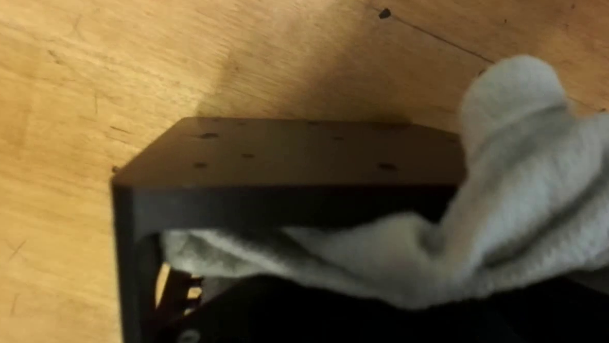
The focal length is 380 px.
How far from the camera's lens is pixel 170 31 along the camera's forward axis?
0.688 feet

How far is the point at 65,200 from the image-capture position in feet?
0.749

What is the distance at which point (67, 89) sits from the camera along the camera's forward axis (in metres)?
0.214

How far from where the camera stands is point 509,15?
0.713 feet

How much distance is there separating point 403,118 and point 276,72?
0.263ft

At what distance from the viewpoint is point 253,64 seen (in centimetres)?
21.6

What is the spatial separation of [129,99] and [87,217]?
7.9 cm

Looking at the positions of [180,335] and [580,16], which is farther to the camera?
[580,16]

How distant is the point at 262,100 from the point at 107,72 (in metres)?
0.088

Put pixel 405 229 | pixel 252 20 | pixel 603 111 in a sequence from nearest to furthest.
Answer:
pixel 405 229 < pixel 252 20 < pixel 603 111

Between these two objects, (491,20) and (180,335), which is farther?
(491,20)

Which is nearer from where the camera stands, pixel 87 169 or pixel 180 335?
pixel 180 335

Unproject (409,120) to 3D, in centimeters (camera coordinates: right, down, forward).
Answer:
(6.3, -3.0, 22.8)

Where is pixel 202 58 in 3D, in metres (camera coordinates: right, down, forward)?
(-0.058, -0.064, 0.214)

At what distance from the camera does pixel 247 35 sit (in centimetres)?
21.2

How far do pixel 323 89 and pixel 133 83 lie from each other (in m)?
0.109

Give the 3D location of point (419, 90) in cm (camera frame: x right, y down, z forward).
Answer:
(6.8, -4.8, 22.4)

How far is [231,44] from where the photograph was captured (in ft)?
0.699

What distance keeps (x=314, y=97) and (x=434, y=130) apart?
0.072m

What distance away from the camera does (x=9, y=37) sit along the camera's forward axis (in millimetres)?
206

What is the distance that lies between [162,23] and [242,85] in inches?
2.12

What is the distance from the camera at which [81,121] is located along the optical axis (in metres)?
0.218

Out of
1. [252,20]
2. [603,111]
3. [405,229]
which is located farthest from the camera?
[603,111]
